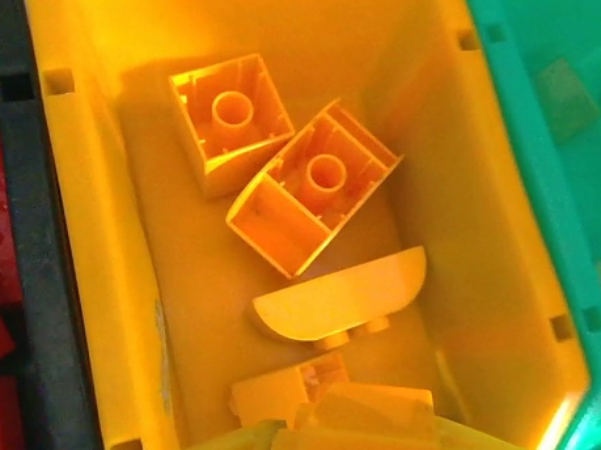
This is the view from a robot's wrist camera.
Please tell me whether the spot at [248, 339] or the spot at [106, 196] is farther from the camera. Answer: That's the spot at [248, 339].
the camera and the spot at [440, 15] more than 9 cm apart? (Y/N) Answer: Y
I want to know how far the spot at [159, 22] is from the camera. Answer: Depth: 15.3 cm.
